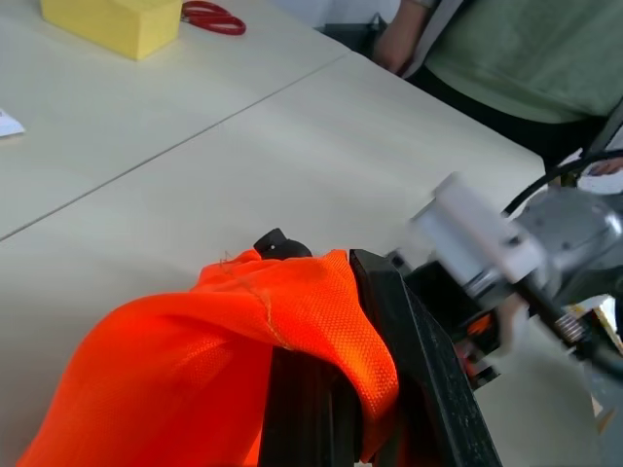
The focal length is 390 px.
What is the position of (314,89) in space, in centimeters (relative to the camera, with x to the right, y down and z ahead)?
(0.3, -20.2, 53.1)

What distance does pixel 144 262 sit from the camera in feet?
0.792

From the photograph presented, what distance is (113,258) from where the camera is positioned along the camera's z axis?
0.236 meters

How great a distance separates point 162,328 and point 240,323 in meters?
0.030

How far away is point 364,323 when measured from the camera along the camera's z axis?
6.3 centimetres

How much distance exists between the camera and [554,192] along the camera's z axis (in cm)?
22.0

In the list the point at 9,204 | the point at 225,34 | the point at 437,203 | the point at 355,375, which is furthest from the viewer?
the point at 225,34

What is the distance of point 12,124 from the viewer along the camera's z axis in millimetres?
272

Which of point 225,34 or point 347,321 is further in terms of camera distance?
point 225,34

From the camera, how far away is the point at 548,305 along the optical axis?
0.158 meters

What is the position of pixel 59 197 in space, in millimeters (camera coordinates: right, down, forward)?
(-169, -25, 254)

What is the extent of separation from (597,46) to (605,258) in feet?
2.295

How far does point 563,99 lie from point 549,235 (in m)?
0.723

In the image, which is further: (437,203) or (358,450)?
(437,203)

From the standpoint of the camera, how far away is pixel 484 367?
0.196m

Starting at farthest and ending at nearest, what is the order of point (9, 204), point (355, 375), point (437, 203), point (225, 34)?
point (225, 34) > point (9, 204) > point (437, 203) > point (355, 375)

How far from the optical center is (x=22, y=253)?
0.711ft

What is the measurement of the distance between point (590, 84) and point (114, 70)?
32.07 inches

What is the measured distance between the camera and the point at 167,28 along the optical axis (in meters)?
0.452

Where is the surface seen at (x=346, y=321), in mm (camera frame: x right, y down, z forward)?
(5, 14, 62)

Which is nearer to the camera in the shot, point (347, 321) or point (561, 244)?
point (347, 321)

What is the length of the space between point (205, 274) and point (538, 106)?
2.840 feet
